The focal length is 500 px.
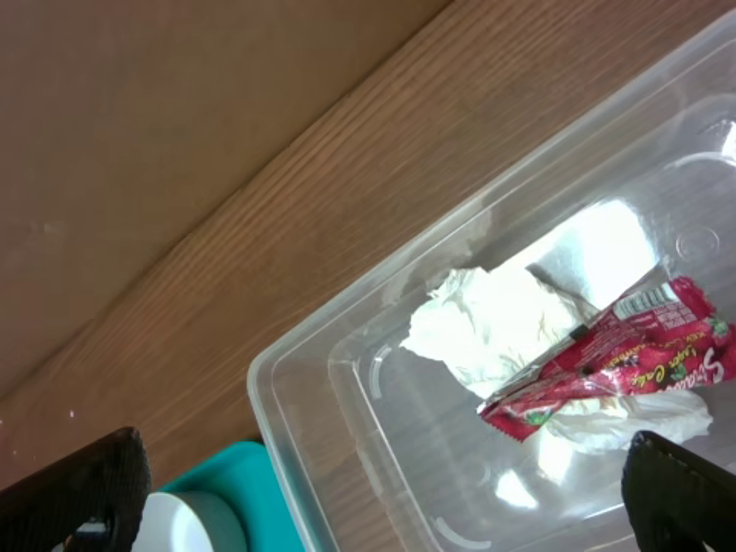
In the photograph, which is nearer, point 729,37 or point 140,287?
point 729,37

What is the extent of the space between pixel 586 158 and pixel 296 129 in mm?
249

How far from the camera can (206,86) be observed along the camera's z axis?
34.2cm

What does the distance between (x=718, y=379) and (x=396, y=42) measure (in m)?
0.308

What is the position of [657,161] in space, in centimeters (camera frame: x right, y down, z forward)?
(17.0, -6.7, 28.6)

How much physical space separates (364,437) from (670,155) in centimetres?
27.8

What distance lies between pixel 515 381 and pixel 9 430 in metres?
0.682

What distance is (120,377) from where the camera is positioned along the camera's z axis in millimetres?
539

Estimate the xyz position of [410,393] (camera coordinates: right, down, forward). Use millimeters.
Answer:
(31, 85, 360)

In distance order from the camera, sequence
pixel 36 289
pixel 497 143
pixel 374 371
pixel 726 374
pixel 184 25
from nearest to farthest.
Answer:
pixel 726 374 < pixel 184 25 < pixel 497 143 < pixel 374 371 < pixel 36 289

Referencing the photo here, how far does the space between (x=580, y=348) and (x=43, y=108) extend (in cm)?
34.3

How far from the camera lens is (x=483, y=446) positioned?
1.084ft

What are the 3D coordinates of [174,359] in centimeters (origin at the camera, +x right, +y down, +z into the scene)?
(-19.2, 8.3, 49.8)

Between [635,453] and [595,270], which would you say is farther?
[595,270]

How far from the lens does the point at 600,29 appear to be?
0.311 m

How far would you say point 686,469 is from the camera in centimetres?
7.5

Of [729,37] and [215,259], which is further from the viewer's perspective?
[215,259]

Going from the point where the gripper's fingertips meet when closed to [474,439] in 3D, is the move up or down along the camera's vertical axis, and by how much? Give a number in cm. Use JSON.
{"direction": "down", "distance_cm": 7.6}

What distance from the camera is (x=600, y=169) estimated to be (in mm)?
286

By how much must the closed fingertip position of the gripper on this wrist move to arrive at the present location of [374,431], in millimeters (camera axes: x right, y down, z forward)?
(3, 81, 276)

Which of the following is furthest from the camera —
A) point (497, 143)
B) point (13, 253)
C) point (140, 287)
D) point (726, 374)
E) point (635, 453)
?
point (140, 287)

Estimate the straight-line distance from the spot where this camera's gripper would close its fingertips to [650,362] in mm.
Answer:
200

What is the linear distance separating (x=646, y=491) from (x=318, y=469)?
1.138 ft

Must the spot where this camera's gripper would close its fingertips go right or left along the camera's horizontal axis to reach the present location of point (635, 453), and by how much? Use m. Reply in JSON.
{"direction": "right", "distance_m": 0.047}

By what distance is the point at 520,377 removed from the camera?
0.862 ft

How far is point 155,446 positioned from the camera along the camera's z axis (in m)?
0.502

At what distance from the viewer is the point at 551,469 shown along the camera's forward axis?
1.011 ft
